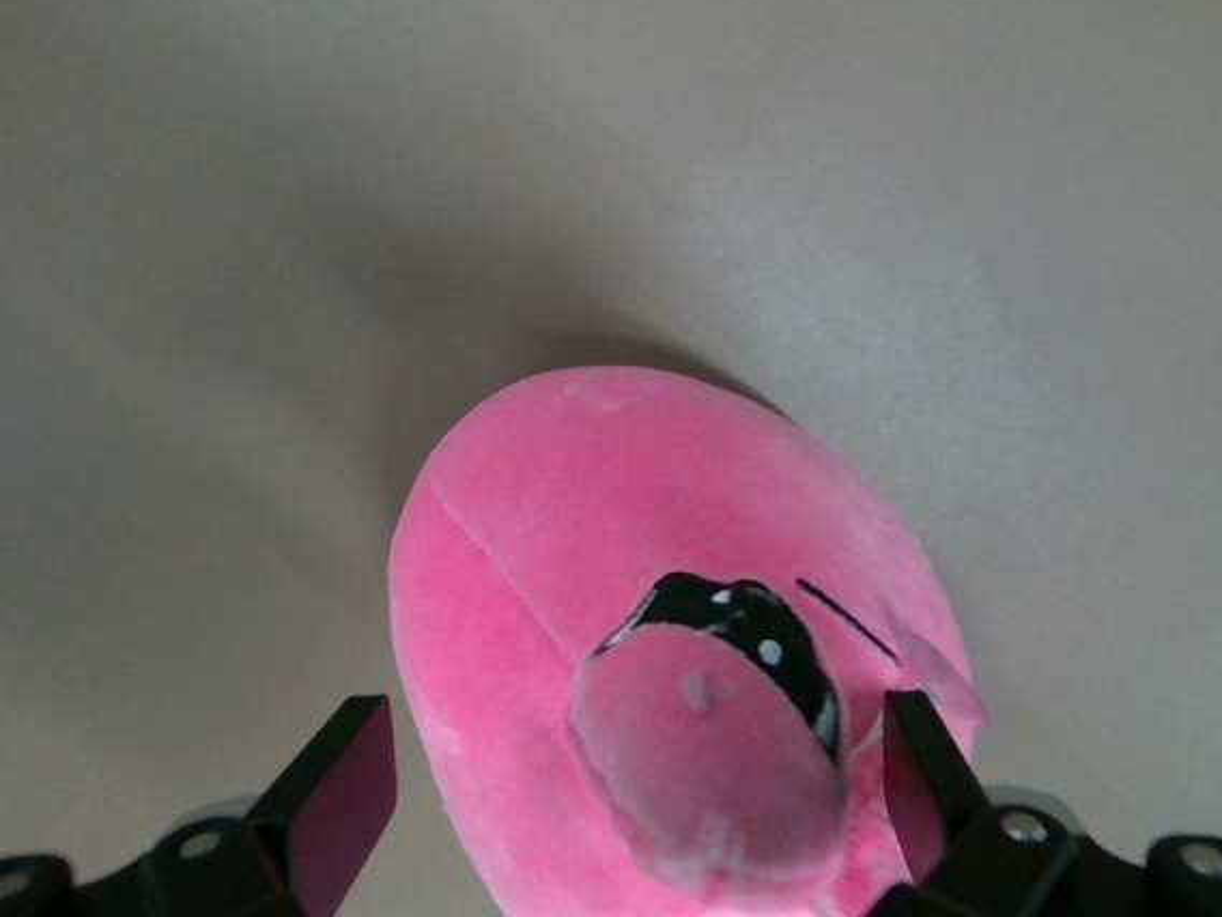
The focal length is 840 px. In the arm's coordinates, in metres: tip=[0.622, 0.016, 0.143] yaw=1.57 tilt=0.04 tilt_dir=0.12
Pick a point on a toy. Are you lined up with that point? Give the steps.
Toy: at (646, 616)
Where the gripper would land: (639, 702)
Error right in the picture ≈ 0.001 m
Error up in the picture ≈ 0.009 m
Picture right, in the arm's axes = (cos(yaw), sin(yaw)) = (cos(1.57), sin(1.57)) = (0.001, 1.000)
Picture up, in the arm's axes = (-sin(yaw), cos(yaw)) = (-1.000, 0.001)
Move = error right × picture right + error up × picture up = 0.001 × (0.001, 1.000) + 0.009 × (-1.000, 0.001) = (-0.009, 0.001) m
Goal = tip + move = (0.622, 0.016) + (-0.009, 0.001) = (0.613, 0.017) m
Length of the move = √((-0.009)² + 0.001²) = 0.009 m
Lined up (within 0.02 m)? 0.009 < 0.02, so yes
